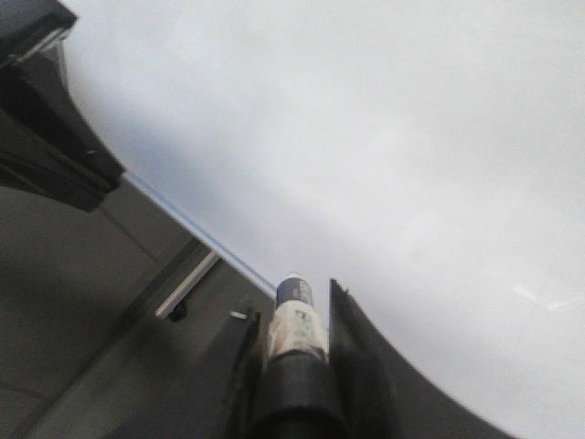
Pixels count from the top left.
- farther from viewpoint the point at (181, 170) vs the point at (529, 369): the point at (181, 170)
- the point at (313, 144) depth from viewpoint: 39 centimetres
- distant one of the point at (114, 396), the point at (270, 42): the point at (114, 396)
- camera-nearest of the point at (102, 277) and the point at (447, 203): the point at (447, 203)
- the point at (270, 42) to the point at (529, 369) dist: 32 centimetres
- Euclidean the point at (102, 277)–the point at (447, 203): 97 centimetres
